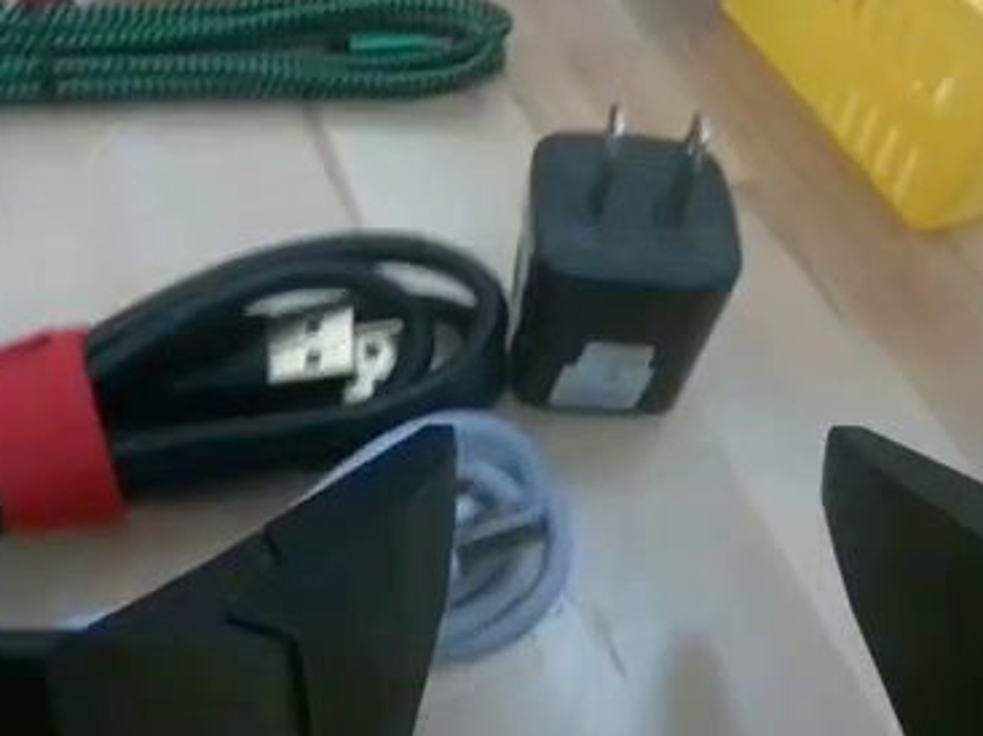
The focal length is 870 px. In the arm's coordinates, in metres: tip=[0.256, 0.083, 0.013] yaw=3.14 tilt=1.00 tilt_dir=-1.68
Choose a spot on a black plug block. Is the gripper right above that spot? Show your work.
Black plug block: at (620, 274)
Going straight down, the gripper lands at: (586, 570)
Gap right in the picture ~ -0.002 m
Gap up in the picture ~ 0.032 m
Picture right, in the arm's axes = (cos(yaw), sin(yaw)) = (cos(3.14), sin(3.14)) = (-1.000, 0.002)
Picture up, in the arm's axes = (-sin(yaw), cos(yaw)) = (-0.002, -1.000)
Move = gap right * picture right + gap up * picture up = -0.002 * (-1.000, 0.002) + 0.032 * (-0.002, -1.000) = (0.002, -0.032) m
Target = tip + move = (0.256, 0.083) + (0.002, -0.032) = (0.258, 0.051) m
Length of the move = sqrt(0.002**2 + (-0.032)**2) = 0.032 m
Lined up (within 0.02 m)? 0.032 >= 0.02, so no
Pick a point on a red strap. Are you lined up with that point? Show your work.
Red strap: at (41, 424)
Going straight down, the gripper lands at: (586, 570)
Gap right in the picture ~ -0.080 m
Gap up in the picture ~ 0.007 m
Picture right, in the arm's axes = (cos(yaw), sin(yaw)) = (cos(3.14), sin(3.14)) = (-1.000, 0.002)
Picture up, in the arm's axes = (-sin(yaw), cos(yaw)) = (-0.002, -1.000)
Move = gap right * picture right + gap up * picture up = -0.080 * (-1.000, 0.002) + 0.007 * (-0.002, -1.000) = (0.080, -0.007) m
Target = tip + move = (0.256, 0.083) + (0.080, -0.007) = (0.336, 0.076) m
Length of the move = sqrt(0.080**2 + (-0.007)**2) = 0.080 m
Lined up (within 0.02 m)? 0.080 >= 0.02, so no
